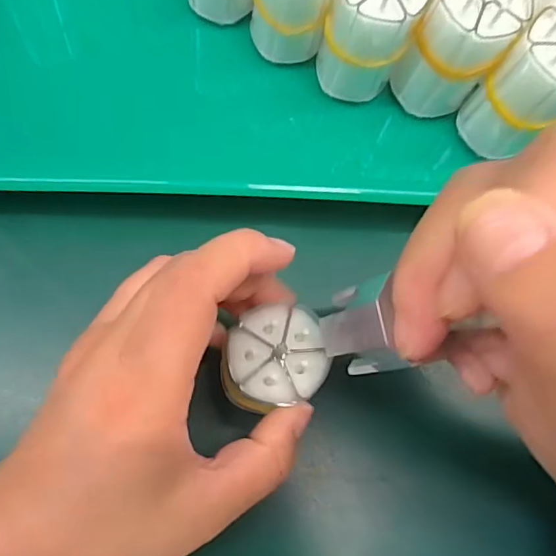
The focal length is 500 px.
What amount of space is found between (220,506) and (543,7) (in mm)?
241

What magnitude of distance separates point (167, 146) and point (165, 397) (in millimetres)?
245

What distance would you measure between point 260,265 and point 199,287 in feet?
0.083

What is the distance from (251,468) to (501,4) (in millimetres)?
216

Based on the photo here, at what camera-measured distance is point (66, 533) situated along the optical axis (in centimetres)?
13.8

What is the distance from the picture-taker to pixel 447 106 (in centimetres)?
28.7

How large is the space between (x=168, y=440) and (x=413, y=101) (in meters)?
0.222

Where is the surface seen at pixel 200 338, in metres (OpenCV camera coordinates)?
(-0.025, 0.019, 0.148)

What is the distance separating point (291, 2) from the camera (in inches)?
9.93

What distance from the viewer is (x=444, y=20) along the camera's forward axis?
0.789 feet

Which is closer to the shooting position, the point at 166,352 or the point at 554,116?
the point at 166,352

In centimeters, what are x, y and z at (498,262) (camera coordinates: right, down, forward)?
(4.3, -0.2, 11.0)

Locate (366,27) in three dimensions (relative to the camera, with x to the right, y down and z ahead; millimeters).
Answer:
(35, -105, 241)

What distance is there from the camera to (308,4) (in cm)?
25.5

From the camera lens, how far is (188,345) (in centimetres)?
14.3

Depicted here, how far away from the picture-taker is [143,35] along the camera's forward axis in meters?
0.329

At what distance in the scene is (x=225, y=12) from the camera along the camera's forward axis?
284 millimetres

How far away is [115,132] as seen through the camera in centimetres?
32.8

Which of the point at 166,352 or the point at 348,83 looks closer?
the point at 166,352

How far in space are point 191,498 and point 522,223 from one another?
11.8 centimetres
